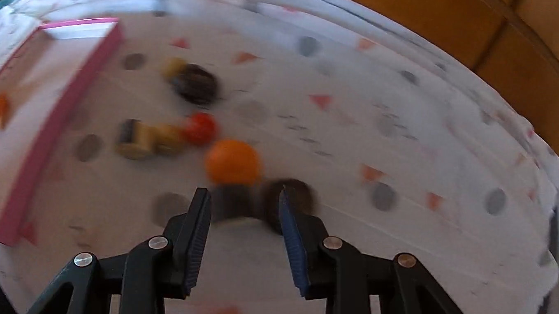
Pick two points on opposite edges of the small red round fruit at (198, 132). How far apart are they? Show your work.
True size ~ 3.0 cm
Opposite edges: (191, 145), (209, 115)
Apparent size = sqrt((209 - 191)**2 + (145 - 115)**2) = 35 px
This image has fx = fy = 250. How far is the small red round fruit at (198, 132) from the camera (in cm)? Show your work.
Depth = focal length * true size / apparent size = 250 * 3.0 / 35 = 21.4 cm
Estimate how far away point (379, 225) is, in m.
0.188
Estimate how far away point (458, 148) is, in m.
0.224
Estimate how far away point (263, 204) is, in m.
0.184
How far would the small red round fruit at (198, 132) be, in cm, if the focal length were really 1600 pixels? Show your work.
Depth = focal length * true size / apparent size = 1600 * 3.0 / 35 = 137.1 cm
